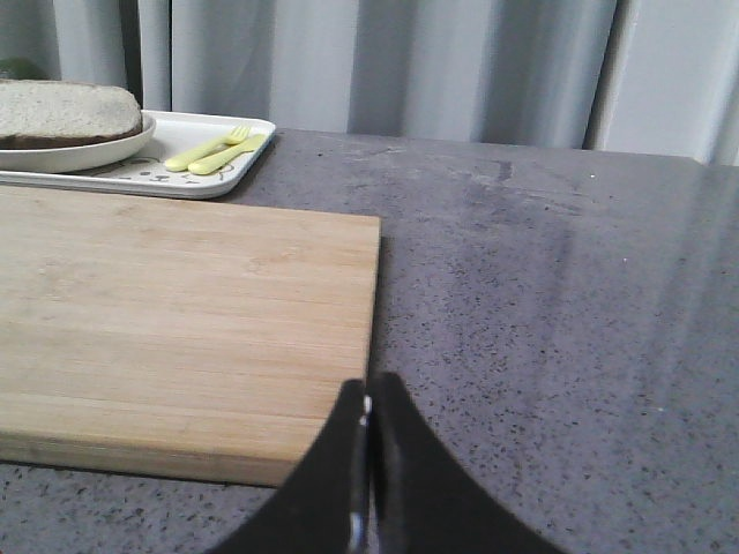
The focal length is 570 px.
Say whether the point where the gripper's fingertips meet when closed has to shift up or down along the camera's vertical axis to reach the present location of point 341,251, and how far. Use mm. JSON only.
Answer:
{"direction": "up", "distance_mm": 40}

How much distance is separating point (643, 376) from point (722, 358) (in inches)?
2.12

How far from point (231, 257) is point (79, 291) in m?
0.082

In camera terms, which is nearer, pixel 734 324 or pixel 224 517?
pixel 224 517

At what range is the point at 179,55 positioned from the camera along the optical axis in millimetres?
700

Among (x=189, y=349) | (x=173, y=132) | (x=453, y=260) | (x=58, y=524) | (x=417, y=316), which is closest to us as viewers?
(x=58, y=524)

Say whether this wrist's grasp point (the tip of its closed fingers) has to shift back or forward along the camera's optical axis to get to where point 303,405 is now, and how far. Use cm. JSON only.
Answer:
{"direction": "forward", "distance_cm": 10.5}

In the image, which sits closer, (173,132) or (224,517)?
(224,517)

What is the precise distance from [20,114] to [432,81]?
458 mm

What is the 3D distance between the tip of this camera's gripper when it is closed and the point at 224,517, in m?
0.106

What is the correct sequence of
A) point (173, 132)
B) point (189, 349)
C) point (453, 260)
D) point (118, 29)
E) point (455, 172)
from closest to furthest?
point (189, 349) → point (453, 260) → point (455, 172) → point (173, 132) → point (118, 29)

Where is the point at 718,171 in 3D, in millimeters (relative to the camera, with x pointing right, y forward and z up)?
(409, 665, 107)

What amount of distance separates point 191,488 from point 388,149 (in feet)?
1.684

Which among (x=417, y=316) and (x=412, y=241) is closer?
(x=417, y=316)

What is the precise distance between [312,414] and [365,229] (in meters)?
0.190

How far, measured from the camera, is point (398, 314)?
31.9cm

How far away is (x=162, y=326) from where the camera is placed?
0.870ft

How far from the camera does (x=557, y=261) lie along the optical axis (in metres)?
0.400

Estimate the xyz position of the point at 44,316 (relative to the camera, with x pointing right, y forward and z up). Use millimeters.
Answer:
(-149, 266, -25)

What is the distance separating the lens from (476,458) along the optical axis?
0.223m

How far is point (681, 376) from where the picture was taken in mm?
283

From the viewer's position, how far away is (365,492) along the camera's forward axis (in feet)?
0.253

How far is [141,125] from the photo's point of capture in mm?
518

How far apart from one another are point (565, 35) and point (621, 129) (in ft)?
0.441

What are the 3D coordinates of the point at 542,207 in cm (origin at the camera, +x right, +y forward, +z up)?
(15.6, 50.6, 5.0)

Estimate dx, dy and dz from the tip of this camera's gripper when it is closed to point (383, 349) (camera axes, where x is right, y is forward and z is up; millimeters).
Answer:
(6, 171, -11)

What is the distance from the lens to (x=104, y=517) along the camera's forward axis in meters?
0.190
